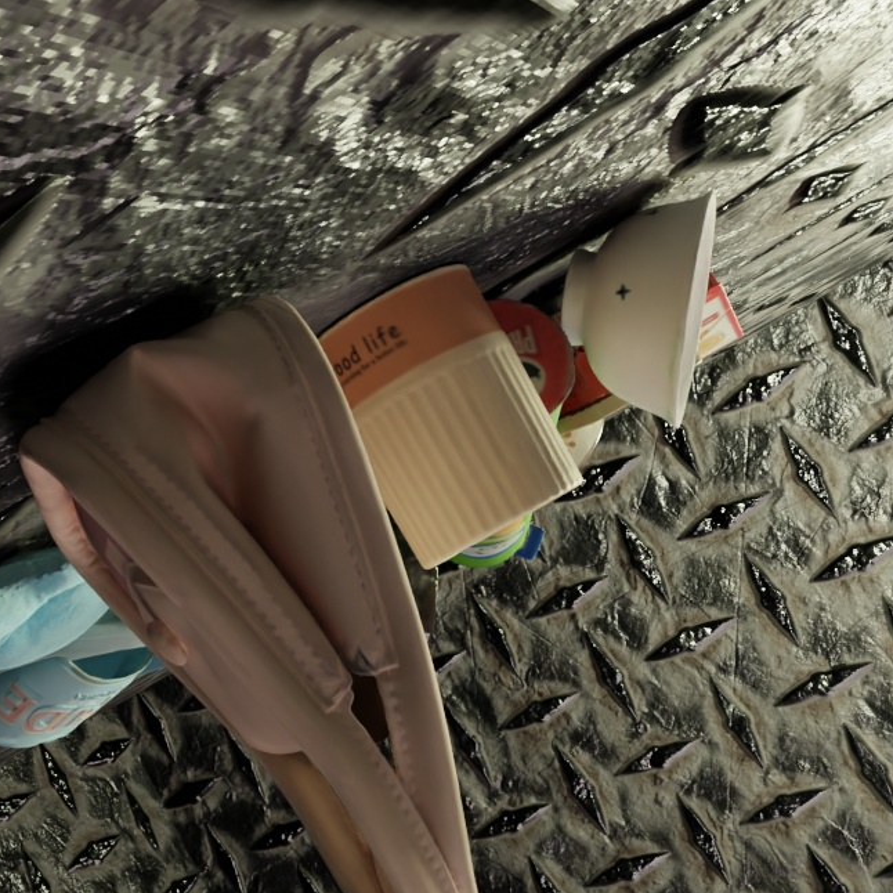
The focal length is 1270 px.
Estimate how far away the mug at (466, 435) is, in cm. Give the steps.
Edges: (379, 296), (504, 529)
Actual size ≈ 11.6 cm
Size in pixels = √((504 − 379)² + (529 − 296)²) = 264 px
Depth = focal length × actual size / size in pixels = 1270 × 11.6 / 264 = 55.8 cm
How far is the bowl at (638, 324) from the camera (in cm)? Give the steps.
Edges: (709, 193), (672, 426)
Actual size ≈ 11.9 cm
Size in pixels = √((709 − 672)² + (426 − 193)²) = 236 px
Depth = focal length × actual size / size in pixels = 1270 × 11.9 / 236 = 64.0 cm
